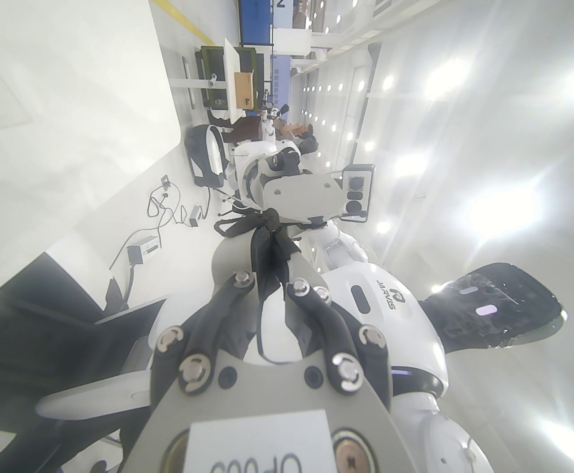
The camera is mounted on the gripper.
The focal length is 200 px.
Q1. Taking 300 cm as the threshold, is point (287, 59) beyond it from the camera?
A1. Yes

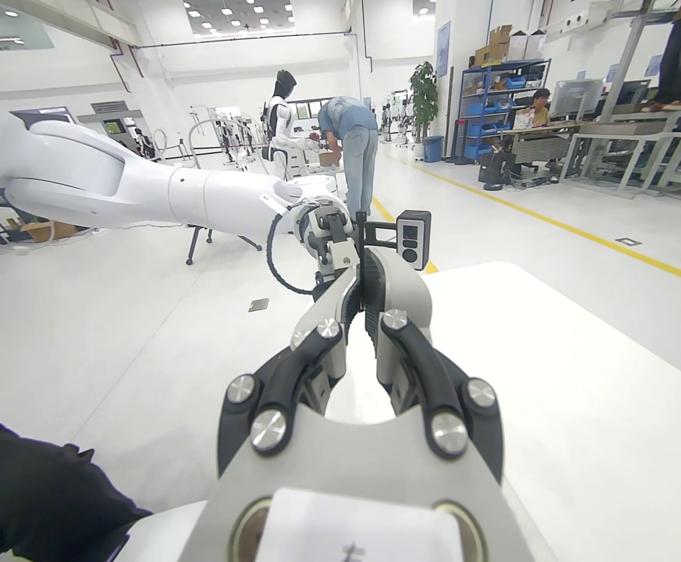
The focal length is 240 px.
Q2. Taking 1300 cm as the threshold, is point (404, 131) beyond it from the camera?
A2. No

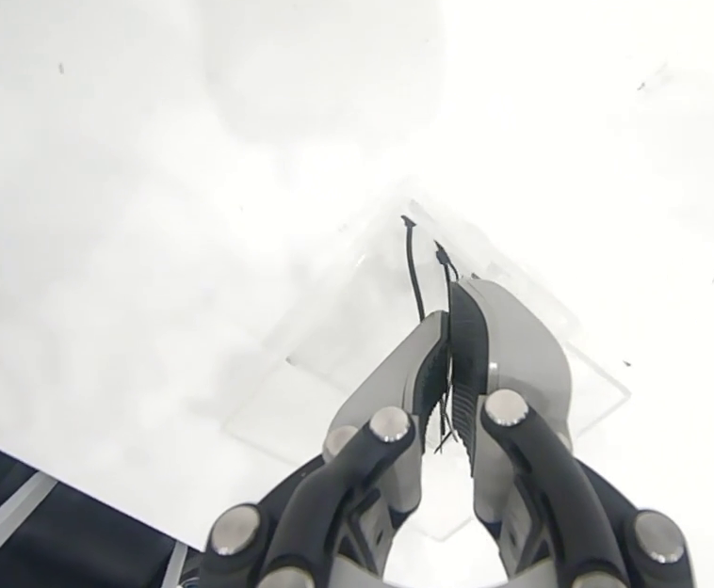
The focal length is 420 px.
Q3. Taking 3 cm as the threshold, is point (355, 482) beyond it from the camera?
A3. Yes

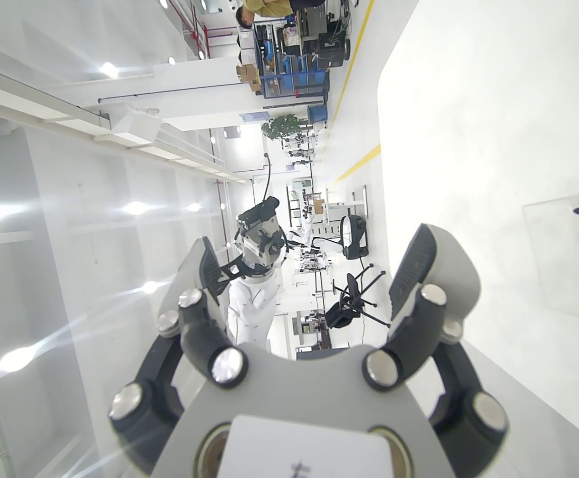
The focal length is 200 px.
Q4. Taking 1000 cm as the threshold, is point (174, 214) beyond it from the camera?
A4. No

